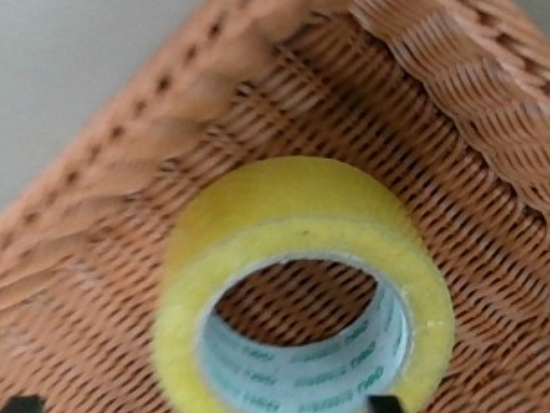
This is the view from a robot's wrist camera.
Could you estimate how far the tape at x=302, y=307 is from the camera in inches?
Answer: 12.5 in.
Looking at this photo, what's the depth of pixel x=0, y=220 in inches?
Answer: 9.0 in.
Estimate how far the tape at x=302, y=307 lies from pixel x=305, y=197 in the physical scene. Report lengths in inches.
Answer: 3.4 in.
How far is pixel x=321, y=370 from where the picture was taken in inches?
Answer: 11.9 in.
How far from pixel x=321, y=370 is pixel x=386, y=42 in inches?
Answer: 5.5 in.
